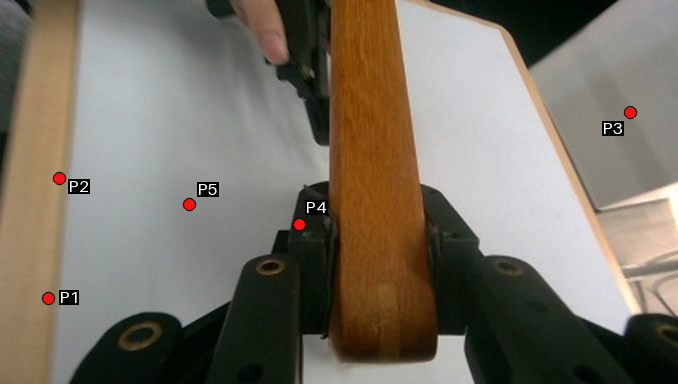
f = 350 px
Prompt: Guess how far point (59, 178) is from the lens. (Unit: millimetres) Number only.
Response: 197

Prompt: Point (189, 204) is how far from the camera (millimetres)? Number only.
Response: 222

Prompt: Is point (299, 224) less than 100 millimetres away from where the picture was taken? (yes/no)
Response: yes

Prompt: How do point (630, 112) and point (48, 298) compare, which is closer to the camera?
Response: point (48, 298)

